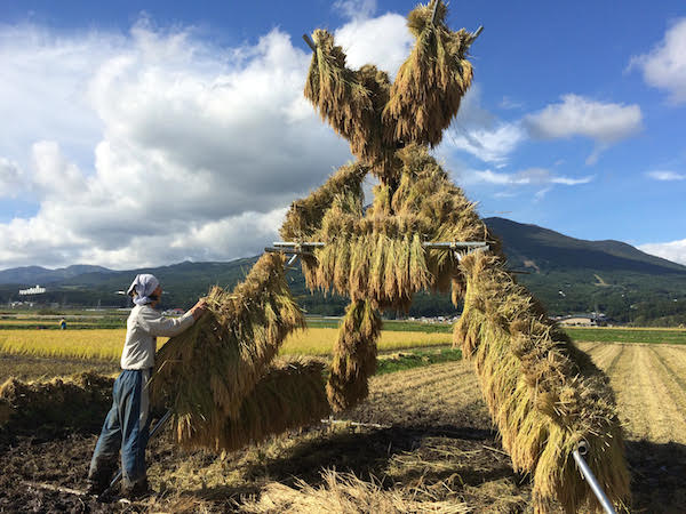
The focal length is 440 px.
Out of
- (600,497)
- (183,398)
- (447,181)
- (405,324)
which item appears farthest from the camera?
(405,324)

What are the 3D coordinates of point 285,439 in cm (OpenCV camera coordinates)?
(-91, 288, 691)

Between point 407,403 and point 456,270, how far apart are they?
24.4 ft

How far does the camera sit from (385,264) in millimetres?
4727

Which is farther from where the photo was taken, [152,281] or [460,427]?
[460,427]

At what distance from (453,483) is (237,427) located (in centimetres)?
258

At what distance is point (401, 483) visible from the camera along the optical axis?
5.02 metres

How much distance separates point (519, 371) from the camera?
3.71 metres

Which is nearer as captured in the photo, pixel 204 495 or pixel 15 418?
pixel 204 495

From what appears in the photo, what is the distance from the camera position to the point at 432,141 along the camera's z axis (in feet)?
19.7

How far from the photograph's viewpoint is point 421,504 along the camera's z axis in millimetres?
4055

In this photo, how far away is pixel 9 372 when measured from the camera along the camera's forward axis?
15.6m

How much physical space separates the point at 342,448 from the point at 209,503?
2579mm

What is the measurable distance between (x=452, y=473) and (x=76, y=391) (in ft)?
23.7

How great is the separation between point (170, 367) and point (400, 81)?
4432 millimetres

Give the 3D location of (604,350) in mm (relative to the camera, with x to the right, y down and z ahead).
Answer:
(20065, 7157, 33656)

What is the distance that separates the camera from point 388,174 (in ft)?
19.7

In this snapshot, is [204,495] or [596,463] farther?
[204,495]

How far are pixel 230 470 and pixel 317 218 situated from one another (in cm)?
345

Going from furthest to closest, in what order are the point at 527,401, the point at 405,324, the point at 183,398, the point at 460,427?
the point at 405,324 > the point at 460,427 > the point at 183,398 > the point at 527,401

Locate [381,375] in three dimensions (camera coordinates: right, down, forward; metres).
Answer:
(1.48, 4.57, 16.92)

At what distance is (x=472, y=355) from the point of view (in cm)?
421

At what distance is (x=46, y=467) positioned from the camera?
5.59 m
